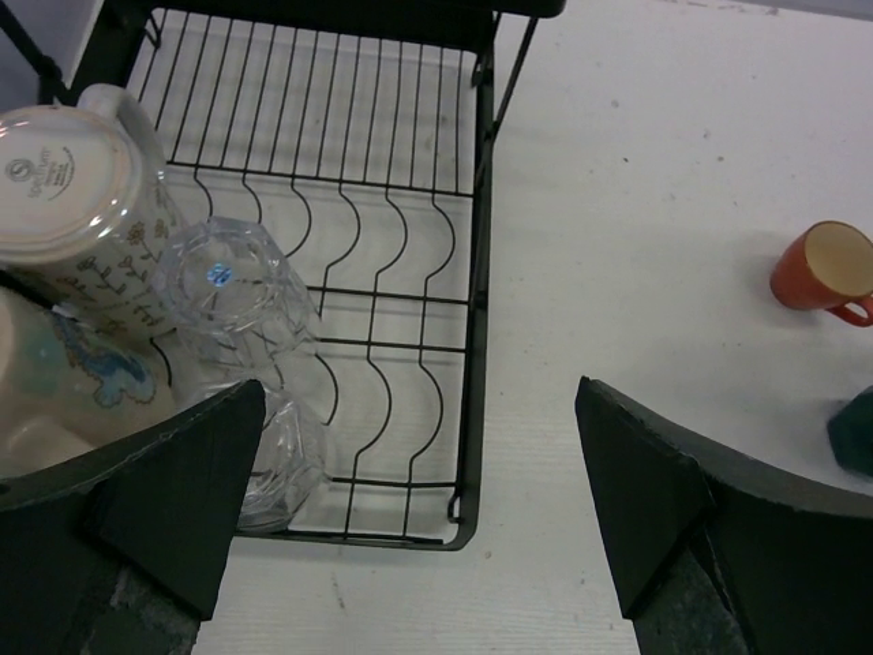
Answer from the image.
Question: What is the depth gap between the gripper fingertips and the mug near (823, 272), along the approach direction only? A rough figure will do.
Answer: about 21 centimetres

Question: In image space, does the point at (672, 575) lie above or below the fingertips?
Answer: below

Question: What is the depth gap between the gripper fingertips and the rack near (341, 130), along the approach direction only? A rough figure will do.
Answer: about 33 centimetres

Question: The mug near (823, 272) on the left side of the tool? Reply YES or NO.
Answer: NO

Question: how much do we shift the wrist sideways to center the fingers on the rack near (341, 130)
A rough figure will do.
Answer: left: 7 centimetres

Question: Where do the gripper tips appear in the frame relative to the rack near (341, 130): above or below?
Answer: below

